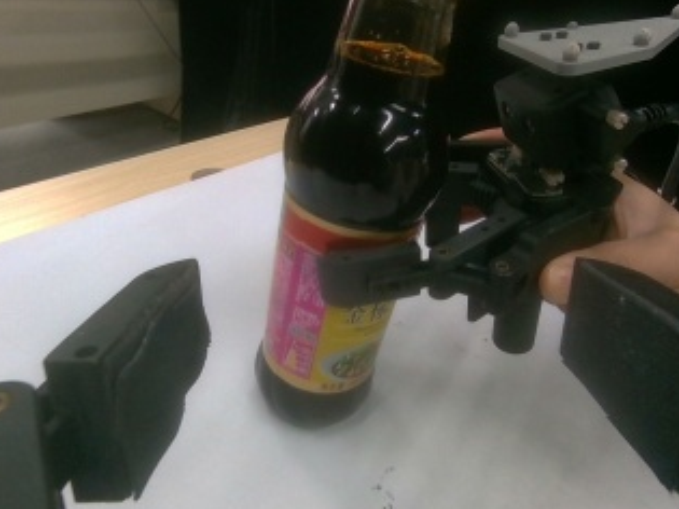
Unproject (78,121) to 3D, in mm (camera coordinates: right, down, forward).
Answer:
(-1111, -564, 1977)

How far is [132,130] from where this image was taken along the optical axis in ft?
6.633

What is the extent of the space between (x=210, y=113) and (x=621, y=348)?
5.642ft

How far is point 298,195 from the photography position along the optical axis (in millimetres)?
177

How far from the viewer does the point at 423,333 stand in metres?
0.332

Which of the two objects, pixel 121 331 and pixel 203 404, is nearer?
pixel 121 331

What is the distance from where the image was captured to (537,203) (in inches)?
7.36

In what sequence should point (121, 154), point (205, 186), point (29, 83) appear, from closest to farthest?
point (205, 186) → point (29, 83) → point (121, 154)

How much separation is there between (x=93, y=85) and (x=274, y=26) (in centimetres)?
66.8

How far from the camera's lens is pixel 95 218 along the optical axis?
14.39 inches

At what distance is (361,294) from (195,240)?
0.740ft

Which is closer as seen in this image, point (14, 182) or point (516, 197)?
point (516, 197)

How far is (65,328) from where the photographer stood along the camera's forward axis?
10.84 inches

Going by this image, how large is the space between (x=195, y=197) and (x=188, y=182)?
0.232 feet

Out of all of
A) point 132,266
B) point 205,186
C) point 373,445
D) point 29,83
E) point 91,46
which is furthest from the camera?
point 91,46

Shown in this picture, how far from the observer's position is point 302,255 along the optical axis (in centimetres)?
18.8

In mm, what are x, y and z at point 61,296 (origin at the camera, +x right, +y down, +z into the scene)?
(-176, 27, 294)

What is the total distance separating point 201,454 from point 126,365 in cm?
18.9

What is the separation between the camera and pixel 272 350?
23.0 centimetres

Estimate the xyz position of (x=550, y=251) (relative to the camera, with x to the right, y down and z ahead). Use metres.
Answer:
(0.079, -0.001, 0.176)

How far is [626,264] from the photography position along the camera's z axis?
18.1 cm

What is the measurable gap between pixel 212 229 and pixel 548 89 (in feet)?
0.919

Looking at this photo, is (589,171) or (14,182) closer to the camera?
(589,171)
